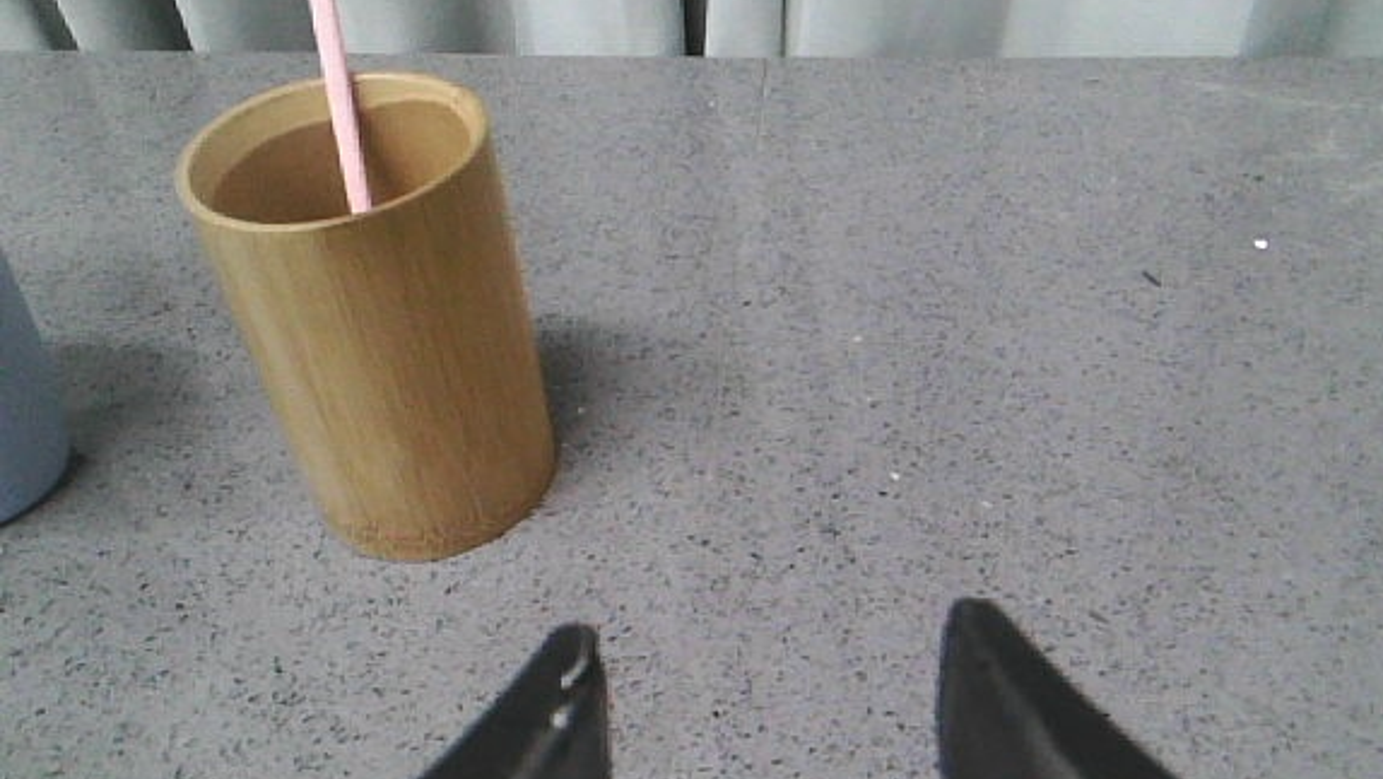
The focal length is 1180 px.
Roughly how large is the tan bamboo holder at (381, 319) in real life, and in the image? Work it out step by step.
True span ≈ 14.7 cm
Opposite edges: (301, 82), (499, 535)
Apparent span = √((499 − 301)² + (535 − 82)²) = 494 px
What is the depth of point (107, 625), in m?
0.361
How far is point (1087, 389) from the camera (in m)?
0.429
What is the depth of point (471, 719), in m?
0.333
